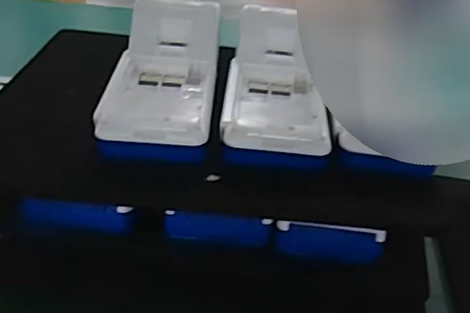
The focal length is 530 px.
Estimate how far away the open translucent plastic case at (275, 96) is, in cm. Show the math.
Endpoints: (275, 7), (275, 166)
True size ≈ 12.9 cm
Apparent size = 166 - 7 = 159 px
Distance = focal length · true size / apparent size = 530 · 12.9 / 159 = 43.0 cm
